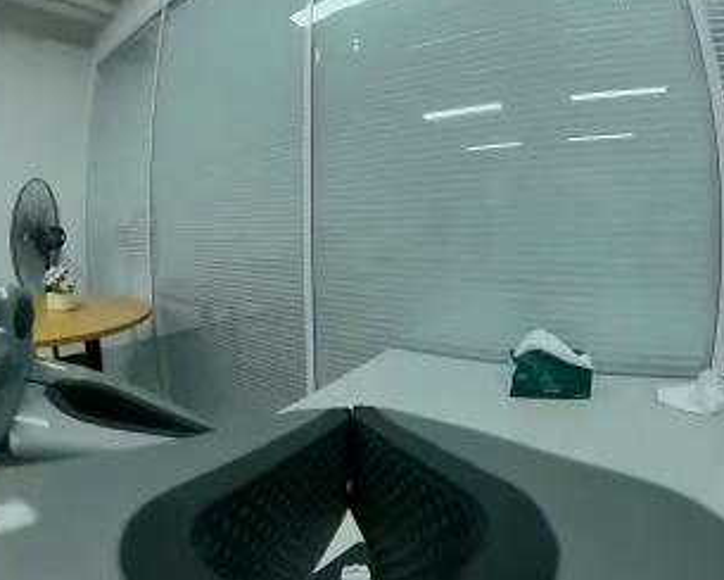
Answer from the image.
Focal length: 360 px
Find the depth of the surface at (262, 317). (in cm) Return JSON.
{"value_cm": 127}
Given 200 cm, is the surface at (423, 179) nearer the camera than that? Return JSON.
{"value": true}
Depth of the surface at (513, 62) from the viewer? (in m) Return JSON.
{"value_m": 0.72}
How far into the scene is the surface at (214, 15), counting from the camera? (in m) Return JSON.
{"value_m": 1.23}
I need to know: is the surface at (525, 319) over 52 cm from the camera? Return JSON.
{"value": true}
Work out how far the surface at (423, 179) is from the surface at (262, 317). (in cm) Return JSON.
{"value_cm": 75}
